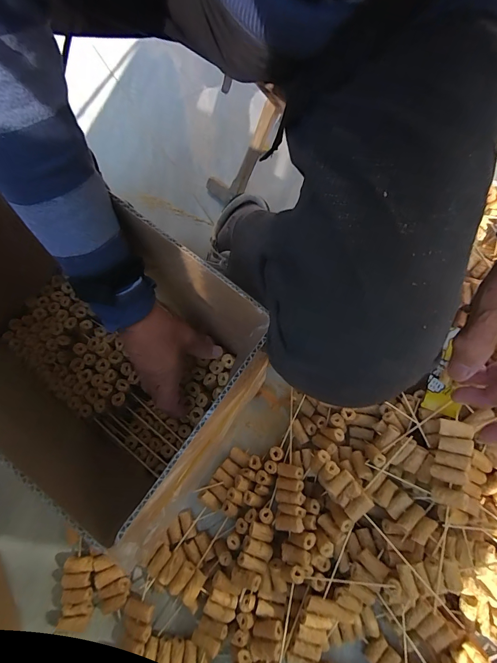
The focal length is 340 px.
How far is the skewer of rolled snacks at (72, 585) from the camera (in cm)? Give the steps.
Edge pixels: (81, 540), (73, 634)
Physical span ≈ 13.1 cm
Span in the image = √((81 - 73)² + (634 - 540)²) = 94 px
Depth = focal length · physical span / span in the image = 340 · 13.1 / 94 = 47.4 cm
